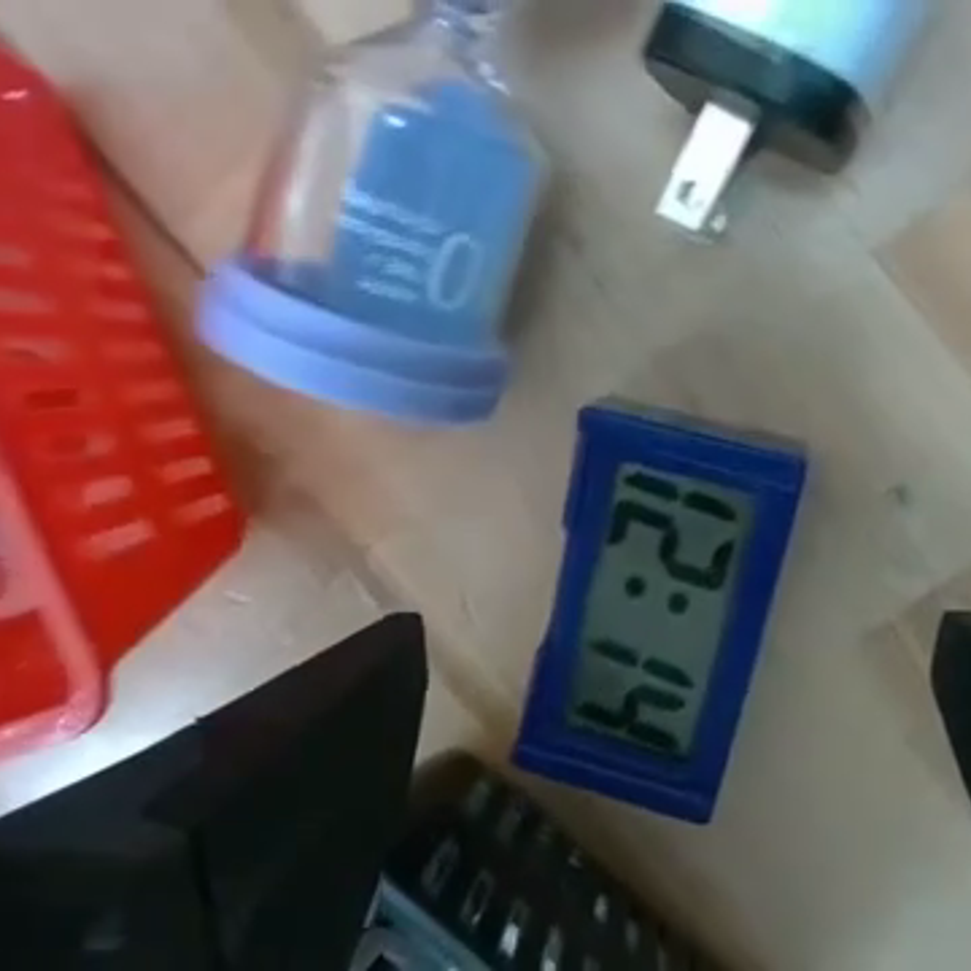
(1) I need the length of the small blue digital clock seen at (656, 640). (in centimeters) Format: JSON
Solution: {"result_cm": 6.1}
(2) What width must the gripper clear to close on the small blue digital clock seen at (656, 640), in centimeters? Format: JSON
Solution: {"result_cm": 3.1}
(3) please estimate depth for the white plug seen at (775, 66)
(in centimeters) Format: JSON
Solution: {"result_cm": 10.0}
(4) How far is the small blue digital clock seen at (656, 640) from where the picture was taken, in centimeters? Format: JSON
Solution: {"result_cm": 13.4}
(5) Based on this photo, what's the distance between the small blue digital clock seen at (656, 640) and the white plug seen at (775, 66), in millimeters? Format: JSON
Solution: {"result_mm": 80}
